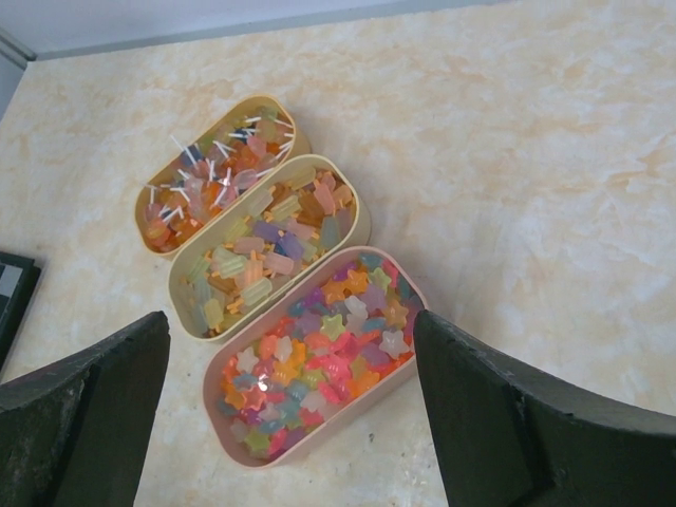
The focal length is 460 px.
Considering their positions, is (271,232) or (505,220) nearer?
(505,220)

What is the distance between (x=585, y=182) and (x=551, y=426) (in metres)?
0.33

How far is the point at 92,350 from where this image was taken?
0.10 m

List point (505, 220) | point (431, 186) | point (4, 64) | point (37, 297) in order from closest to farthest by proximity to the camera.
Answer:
point (505, 220) < point (431, 186) < point (37, 297) < point (4, 64)

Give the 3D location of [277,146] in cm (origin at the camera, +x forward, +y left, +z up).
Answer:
(43.7, 5.9, 10.3)

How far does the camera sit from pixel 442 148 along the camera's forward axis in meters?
0.40

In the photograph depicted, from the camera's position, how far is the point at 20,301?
52.3 centimetres

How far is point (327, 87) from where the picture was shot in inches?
18.64

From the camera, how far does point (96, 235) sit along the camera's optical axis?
0.53 meters

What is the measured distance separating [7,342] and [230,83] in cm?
40.9

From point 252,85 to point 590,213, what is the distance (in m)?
0.37

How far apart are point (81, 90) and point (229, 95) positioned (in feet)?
0.95

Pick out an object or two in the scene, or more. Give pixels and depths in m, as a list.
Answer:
- star tray (320, 359): 0.359 m

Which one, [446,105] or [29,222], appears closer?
[446,105]

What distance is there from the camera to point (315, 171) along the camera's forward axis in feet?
1.32

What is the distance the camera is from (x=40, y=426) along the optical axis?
0.229 feet

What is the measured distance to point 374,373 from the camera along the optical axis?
33.5cm

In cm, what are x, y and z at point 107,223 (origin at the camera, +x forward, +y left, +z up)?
(53.0, 27.8, 3.6)
